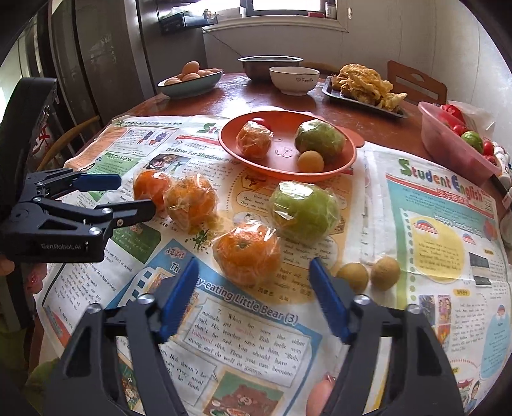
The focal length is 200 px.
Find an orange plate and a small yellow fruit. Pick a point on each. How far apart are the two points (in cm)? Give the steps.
Orange plate: pixel (252, 166), depth ≈ 17.1 cm
Small yellow fruit: pixel (310, 161), depth ≈ 17.6 cm
Offset in the image plane ≈ 5.5 cm
Depth offset = 17.6 - 17.1 = 0.5 cm
Straight-line distance = √(offset in the image plane² + depth offset²) = √(5.5² + 0.5²) = 5.5 cm
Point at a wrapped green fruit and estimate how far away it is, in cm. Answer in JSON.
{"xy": [320, 140], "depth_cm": 18.0}
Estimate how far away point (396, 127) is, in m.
0.287
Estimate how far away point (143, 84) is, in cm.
64.8
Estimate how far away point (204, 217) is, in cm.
15.1
